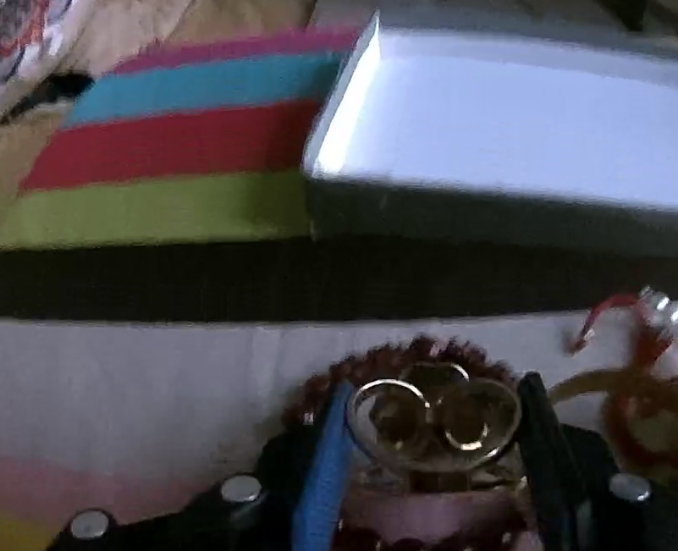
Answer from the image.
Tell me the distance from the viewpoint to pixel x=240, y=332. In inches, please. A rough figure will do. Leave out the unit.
8
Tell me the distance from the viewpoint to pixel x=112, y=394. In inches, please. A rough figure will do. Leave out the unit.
7
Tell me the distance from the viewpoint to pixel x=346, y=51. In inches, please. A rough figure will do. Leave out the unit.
13
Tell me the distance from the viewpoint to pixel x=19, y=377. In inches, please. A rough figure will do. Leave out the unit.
7
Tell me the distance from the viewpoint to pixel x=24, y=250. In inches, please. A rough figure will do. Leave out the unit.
9
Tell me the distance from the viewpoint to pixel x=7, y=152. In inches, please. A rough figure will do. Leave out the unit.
25
